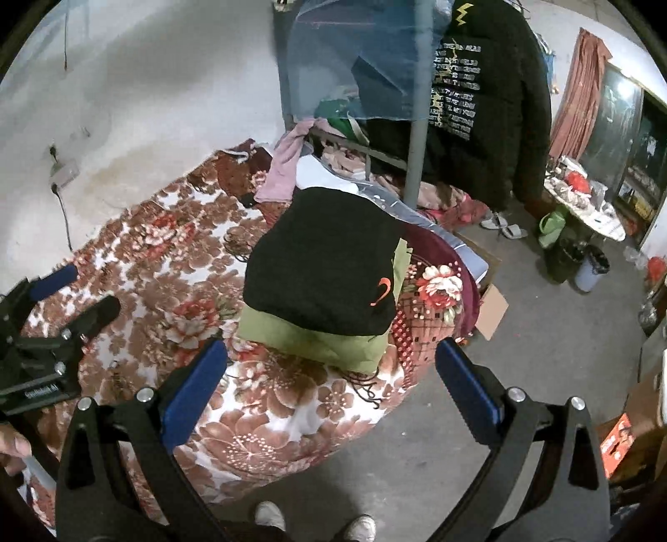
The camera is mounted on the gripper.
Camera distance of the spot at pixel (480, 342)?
Roughly 43.9 inches.
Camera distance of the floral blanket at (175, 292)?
Roughly 28.2 inches.
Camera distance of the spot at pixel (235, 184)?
Roughly 42.6 inches.
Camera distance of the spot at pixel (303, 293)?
Roughly 17.0 inches.
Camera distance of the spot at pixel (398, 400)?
Roughly 24.3 inches.
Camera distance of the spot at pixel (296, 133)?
Roughly 41.6 inches.
